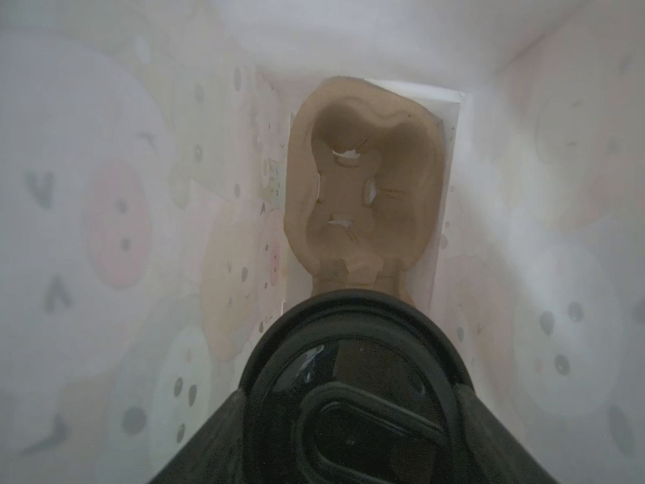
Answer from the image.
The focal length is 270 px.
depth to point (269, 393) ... 3.4 inches
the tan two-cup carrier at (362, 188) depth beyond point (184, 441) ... 3.5 inches
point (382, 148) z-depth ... 8.3 inches
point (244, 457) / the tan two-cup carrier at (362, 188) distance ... 7.3 inches
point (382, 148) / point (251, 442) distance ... 7.6 inches
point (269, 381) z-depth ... 3.4 inches
